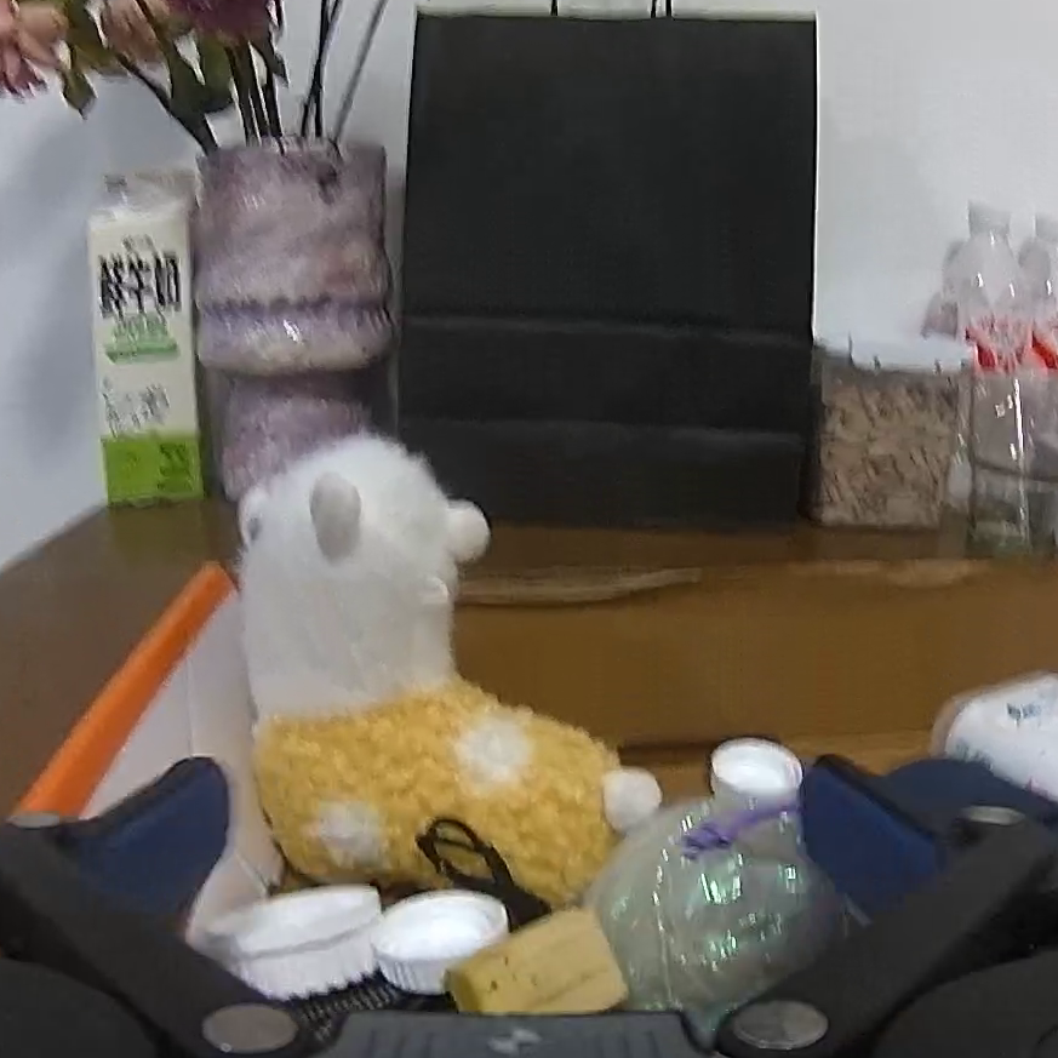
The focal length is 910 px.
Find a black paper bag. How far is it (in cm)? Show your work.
Pixel: (604, 264)
Edges: (400, 266), (813, 274)
Span in pixels = sqrt((813 - 400)^2 + (274 - 266)^2) = 413 px
Actual span ≈ 25.2 cm
Depth = focal length * actual span / span in pixels = 910 * 25.2 / 413 = 55.5 cm
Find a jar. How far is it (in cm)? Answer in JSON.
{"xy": [881, 430], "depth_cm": 54.6}
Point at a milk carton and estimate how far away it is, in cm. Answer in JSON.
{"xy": [148, 373], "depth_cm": 58.1}
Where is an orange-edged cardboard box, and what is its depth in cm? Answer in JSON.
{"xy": [123, 699], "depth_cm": 19.8}
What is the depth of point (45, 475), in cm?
71.5
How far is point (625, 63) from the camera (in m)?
0.492
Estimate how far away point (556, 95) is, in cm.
50.2
